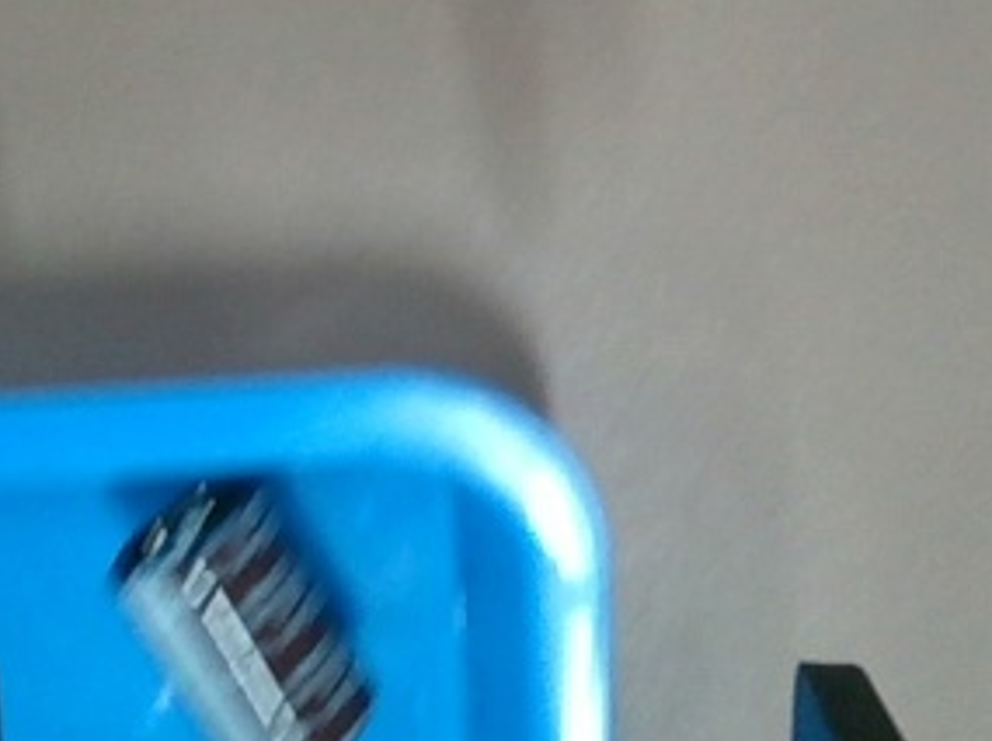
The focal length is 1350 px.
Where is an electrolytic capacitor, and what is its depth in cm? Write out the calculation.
Position in the image: (214, 586)
Edge pixels: (173, 680), (319, 592)
Size in pixels = sqrt((319 - 173)**2 + (680 - 592)**2) = 170 px
Actual size ~ 3.0 cm
Depth = focal length * actual size / size in pixels = 1350 * 3.0 / 170 = 23.8 cm
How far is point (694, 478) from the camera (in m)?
0.260
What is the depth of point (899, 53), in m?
0.243
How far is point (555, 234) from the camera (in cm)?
24.5
